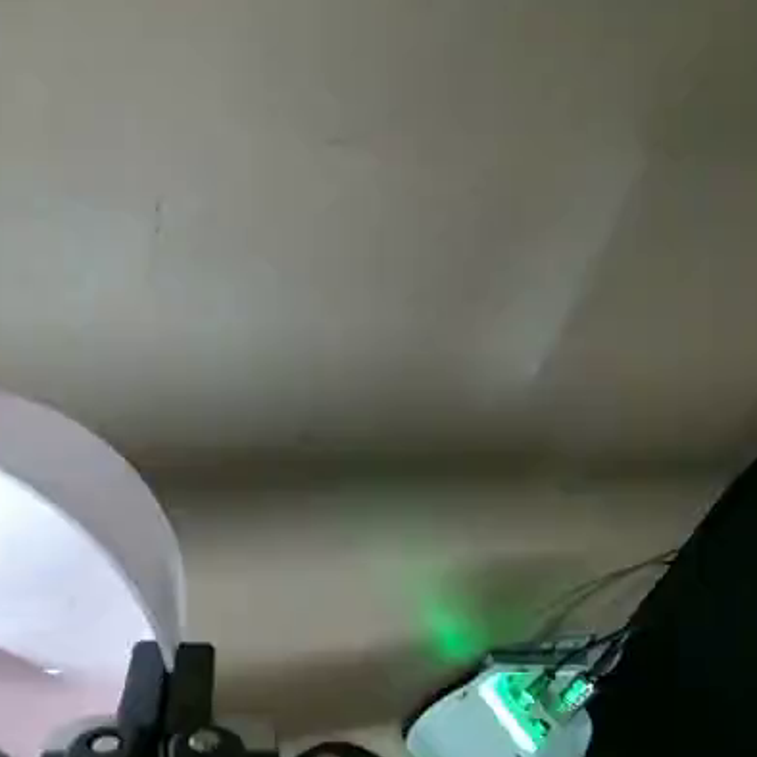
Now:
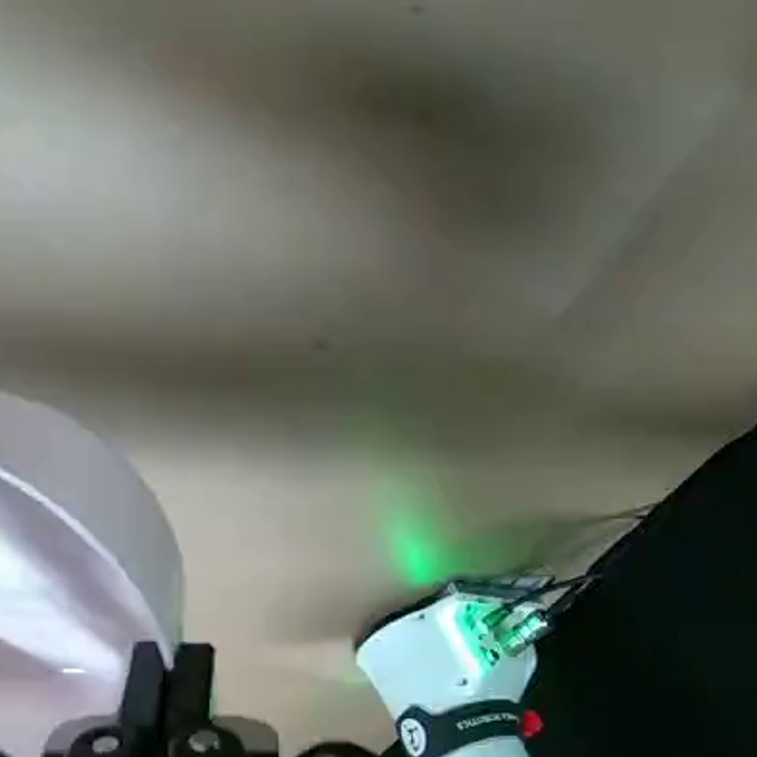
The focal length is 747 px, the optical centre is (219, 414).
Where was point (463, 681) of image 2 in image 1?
[518, 756]
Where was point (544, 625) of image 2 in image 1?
[590, 687]
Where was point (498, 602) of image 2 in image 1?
[540, 669]
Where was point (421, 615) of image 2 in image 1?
[464, 692]
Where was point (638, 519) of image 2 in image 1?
[667, 564]
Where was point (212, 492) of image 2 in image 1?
[230, 588]
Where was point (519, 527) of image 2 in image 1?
[545, 587]
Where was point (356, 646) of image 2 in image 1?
[404, 731]
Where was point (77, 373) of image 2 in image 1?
hidden
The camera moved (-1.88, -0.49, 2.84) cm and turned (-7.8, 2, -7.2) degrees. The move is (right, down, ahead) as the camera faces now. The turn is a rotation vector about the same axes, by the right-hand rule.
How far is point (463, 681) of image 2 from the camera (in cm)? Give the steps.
In image 1: (518, 756)
Lens distortion: small
Without the rotation = (518, 756) rotated by (7.8, -2, 7.2) degrees = (437, 667)
Shift in x = 437 - 463 = -26 px
Pixels from centre = 437 - 219 = 218 px
Depth = (focal length * move right - pixels from centre * move ahead) / shift = (747 * (-1.88) - 218 * 2.84) / (-26) = (-1404.36 - 619.12) / (-26) = -2023.48 / (-26) = 77.8 cm
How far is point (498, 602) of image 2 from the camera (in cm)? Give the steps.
In image 1: (540, 669)
Lens distortion: small
Without the rotation = (540, 669) rotated by (7.8, -2, 7.2) degrees = (472, 592)
Shift in x = 472 - 498 = -26 px
Pixels from centre = 472 - 219 = 253 px
Depth = (focal length * move right - pixels from centre * move ahead) / shift = (747 * (-1.88) - 253 * 2.84) / (-26) = (-1404.36 - 718.52) / (-26) = -2122.88 / (-26) = 81.6 cm
